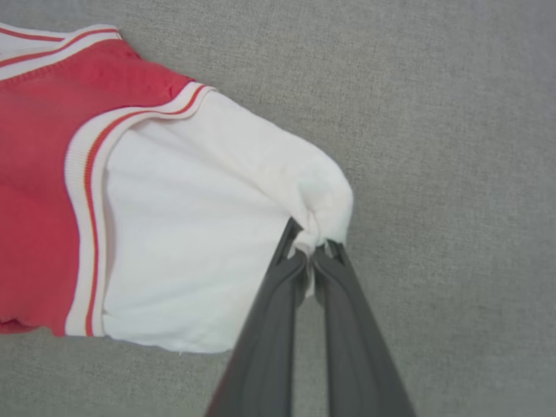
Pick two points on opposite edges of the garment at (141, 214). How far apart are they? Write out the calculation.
Physical size ≈ 16.2 cm
Endpoints: (137, 342), (146, 62)
Size in the image = √((146 - 137)² + (342 - 62)²) = 280 px
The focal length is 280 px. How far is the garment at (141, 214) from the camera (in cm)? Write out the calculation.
Distance from the camera = focal length · physical size / size in the image = 280 · 16.2 / 280 = 16.2 cm
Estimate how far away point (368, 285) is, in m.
0.166
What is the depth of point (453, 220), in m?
0.176
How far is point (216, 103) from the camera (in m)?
0.158
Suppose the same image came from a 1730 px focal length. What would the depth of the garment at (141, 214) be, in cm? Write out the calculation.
Distance from the camera = focal length · physical size / size in the image = 1730 · 16.2 / 280 = 100.1 cm
